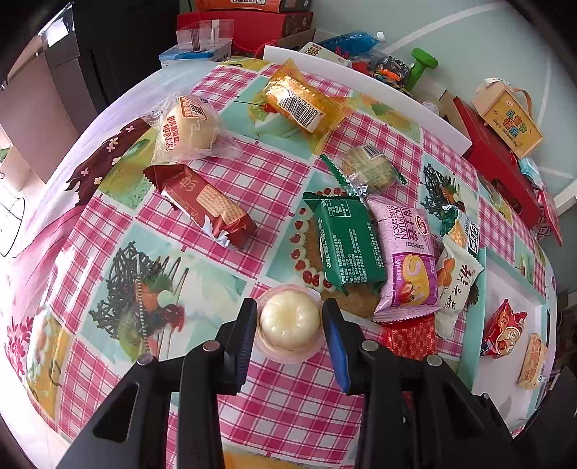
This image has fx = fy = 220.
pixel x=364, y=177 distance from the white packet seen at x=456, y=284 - 5 inches.
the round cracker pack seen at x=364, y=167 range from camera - 8 inches.
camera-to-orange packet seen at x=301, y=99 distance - 7 inches.
